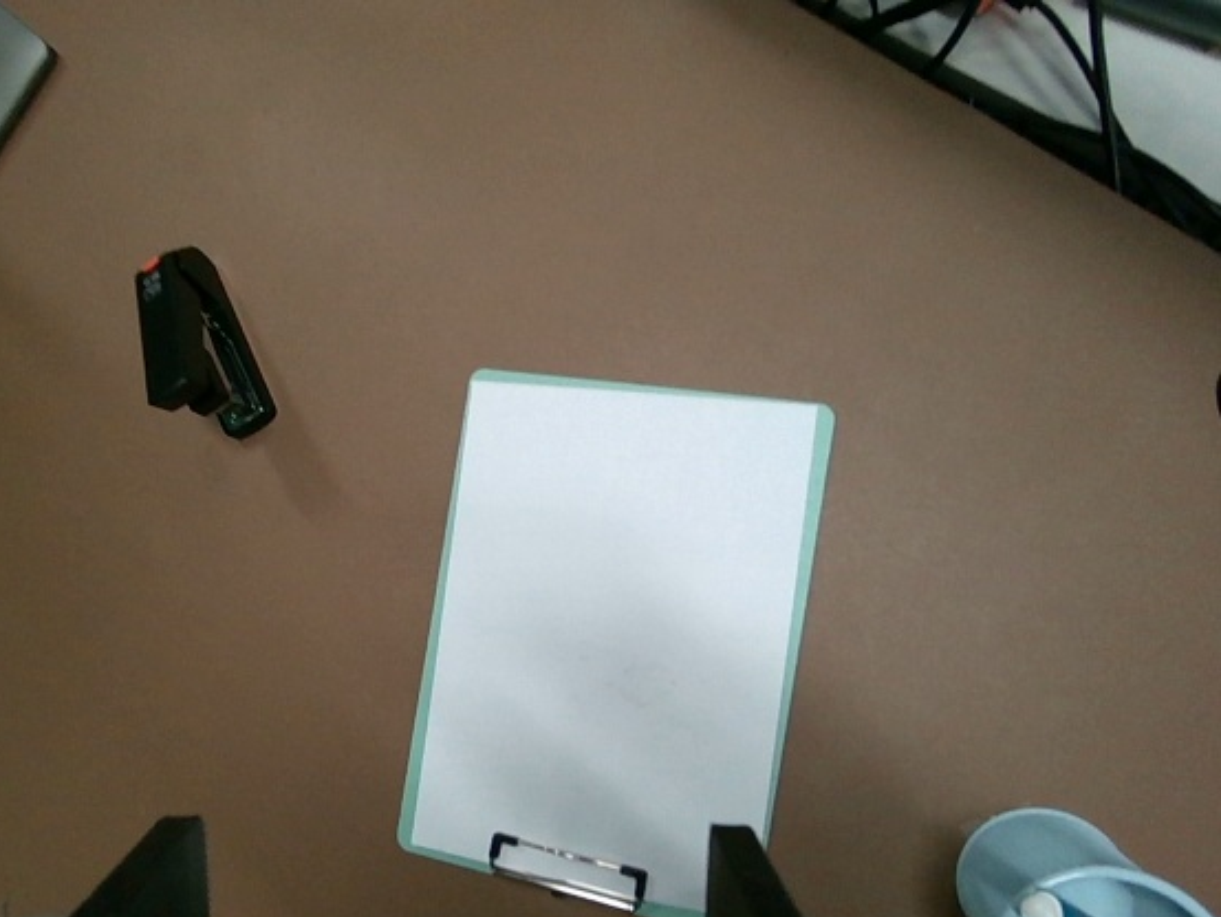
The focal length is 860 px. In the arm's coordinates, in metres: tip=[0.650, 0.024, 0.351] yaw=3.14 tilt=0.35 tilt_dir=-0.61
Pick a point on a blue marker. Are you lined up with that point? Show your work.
Blue marker: pixel (1047, 913)
Going straight down, the gripper lands at: (672, 680)
Offset right in the image ≈ 0.160 m
Offset up in the image ≈ -0.082 m
Image right, in the arm's axes = (cos(yaw), sin(yaw)) = (cos(3.14), sin(3.14)) = (-1.000, 0.002)
Image up, in the arm's axes = (-sin(yaw), cos(yaw)) = (-0.002, -1.000)
Move = offset right × image right + offset up × image up = 0.160 × (-1.000, 0.002) + (-0.082) × (-0.002, -1.000) = (-0.160, 0.082) m
Goal = tip + move = (0.650, 0.024) + (-0.160, 0.082) = (0.490, 0.106) m
Length of the move = √((-0.160)² + 0.082²) = 0.180 m
Lined up (within 0.02 m)? 0.180 ≥ 0.02, so no
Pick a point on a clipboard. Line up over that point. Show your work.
Clipboard: pixel (635, 523)
Going straight down, the gripper lands at: (672, 680)
Offset right in the image ≈ -0.019 m
Offset up in the image ≈ 0.092 m
Image right, in the arm's axes = (cos(yaw), sin(yaw)) = (cos(3.14), sin(3.14)) = (-1.000, 0.002)
Image up, in the arm's axes = (-sin(yaw), cos(yaw)) = (-0.002, -1.000)
Move = offset right × image right + offset up × image up = -0.019 × (-1.000, 0.002) + 0.092 × (-0.002, -1.000) = (0.019, -0.092) m
Goal = tip + move = (0.650, 0.024) + (0.019, -0.092) = (0.669, -0.068) m
Length of the move = √(0.019² + (-0.092)²) = 0.094 m
Lined up before the move (within 0.02 m)? 0.094 ≥ 0.02, so no
